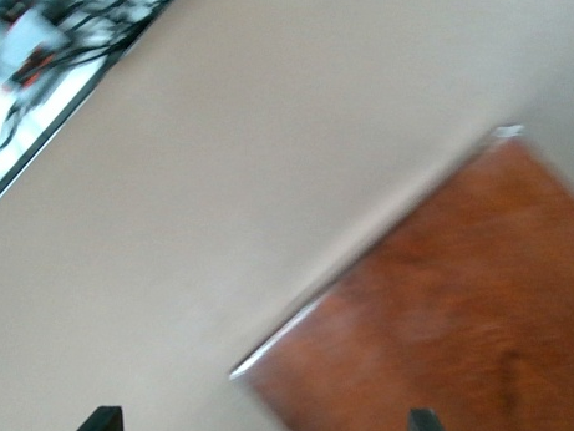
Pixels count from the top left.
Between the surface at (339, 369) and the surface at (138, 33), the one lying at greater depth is the surface at (138, 33).
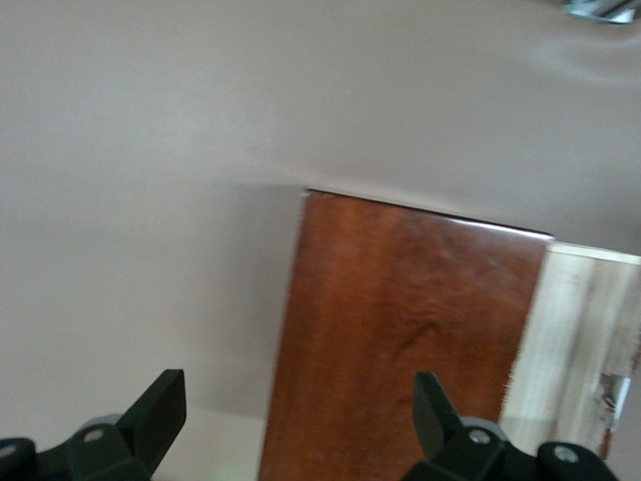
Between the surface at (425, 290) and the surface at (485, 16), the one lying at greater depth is the surface at (485, 16).
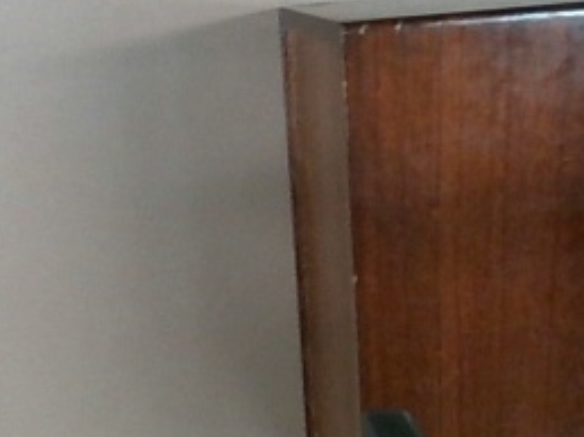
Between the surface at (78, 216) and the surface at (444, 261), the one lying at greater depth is the surface at (78, 216).
